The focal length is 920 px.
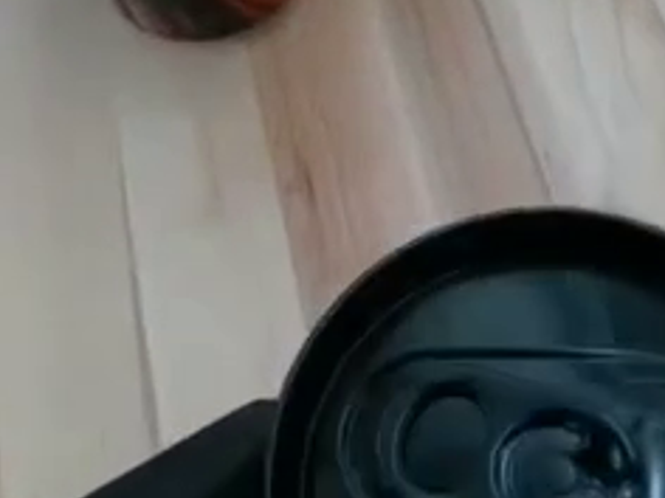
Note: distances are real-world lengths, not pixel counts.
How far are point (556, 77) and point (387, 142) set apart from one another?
0.057 m

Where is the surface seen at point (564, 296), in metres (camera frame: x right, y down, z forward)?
(0.024, 0.005, 0.093)

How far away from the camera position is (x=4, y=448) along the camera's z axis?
25.8 centimetres

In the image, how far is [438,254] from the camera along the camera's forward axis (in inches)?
3.72

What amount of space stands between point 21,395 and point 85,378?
0.060 feet

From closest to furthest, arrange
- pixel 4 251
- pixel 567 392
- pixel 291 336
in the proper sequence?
pixel 567 392
pixel 291 336
pixel 4 251

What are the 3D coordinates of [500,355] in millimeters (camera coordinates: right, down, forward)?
(17, 11, 91)

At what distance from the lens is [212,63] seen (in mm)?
301

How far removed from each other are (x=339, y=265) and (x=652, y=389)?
0.596 feet

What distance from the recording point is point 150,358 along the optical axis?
26.2 cm

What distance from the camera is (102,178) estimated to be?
0.949 feet

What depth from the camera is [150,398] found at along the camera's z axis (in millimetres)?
257

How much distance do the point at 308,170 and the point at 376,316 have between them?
0.189 meters

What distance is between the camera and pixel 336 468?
3.53 inches

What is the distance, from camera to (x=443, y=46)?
292 millimetres

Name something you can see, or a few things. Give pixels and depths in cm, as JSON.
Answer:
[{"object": "dark-topped can", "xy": [562, 476], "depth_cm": 8.3}]

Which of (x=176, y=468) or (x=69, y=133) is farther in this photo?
(x=69, y=133)

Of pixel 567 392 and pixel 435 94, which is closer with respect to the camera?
pixel 567 392
